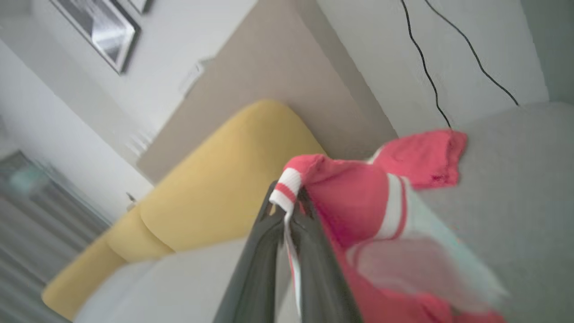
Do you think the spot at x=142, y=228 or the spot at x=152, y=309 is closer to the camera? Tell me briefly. That would be the spot at x=152, y=309.
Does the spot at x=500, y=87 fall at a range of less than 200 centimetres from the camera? Yes
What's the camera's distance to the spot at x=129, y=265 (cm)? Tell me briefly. 170.2 centimetres, roughly.
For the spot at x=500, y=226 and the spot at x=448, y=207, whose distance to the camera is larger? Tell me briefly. The farther one is the spot at x=448, y=207.
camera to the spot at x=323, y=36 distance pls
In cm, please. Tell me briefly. Approximately 69.7 centimetres.
